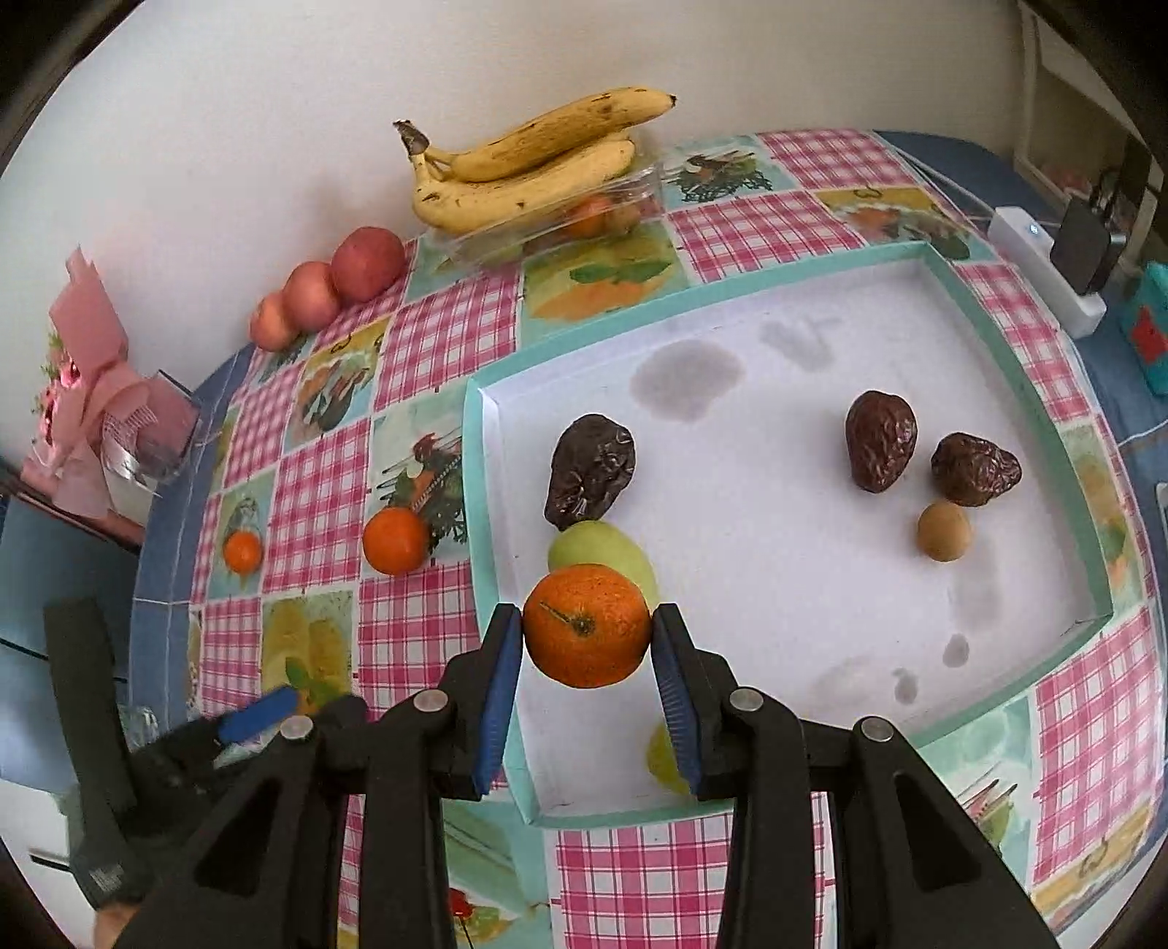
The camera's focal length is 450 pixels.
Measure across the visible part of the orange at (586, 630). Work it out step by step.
Actual size ≈ 3.4 cm
Edges: (586, 564), (586, 688)
Size in the image = 688 - 564 = 124 px
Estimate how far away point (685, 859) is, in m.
0.150
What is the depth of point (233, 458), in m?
0.386
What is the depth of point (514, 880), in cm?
16.6
